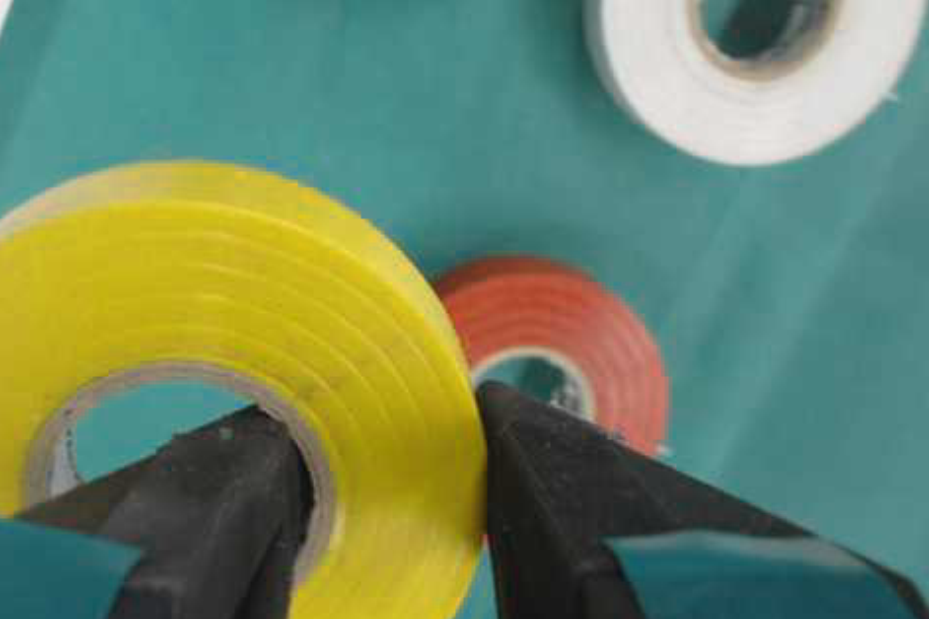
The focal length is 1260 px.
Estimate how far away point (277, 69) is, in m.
0.302
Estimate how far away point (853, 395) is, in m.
0.348
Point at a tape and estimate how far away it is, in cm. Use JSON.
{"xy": [776, 105], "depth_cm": 29.8}
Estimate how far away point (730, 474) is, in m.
0.351
